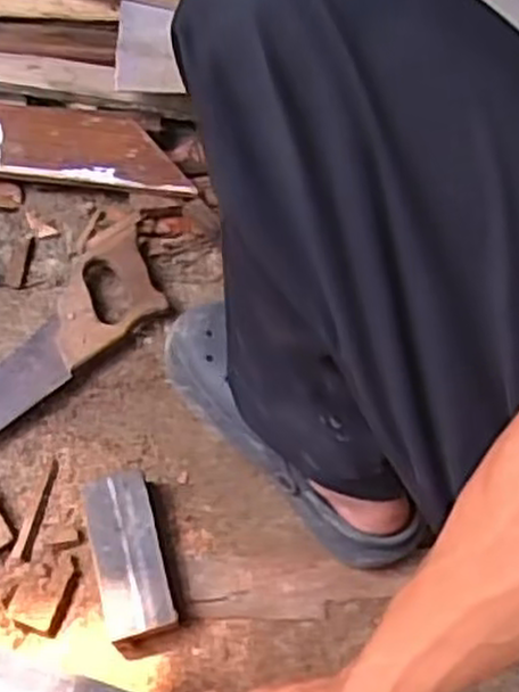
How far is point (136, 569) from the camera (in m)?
0.674
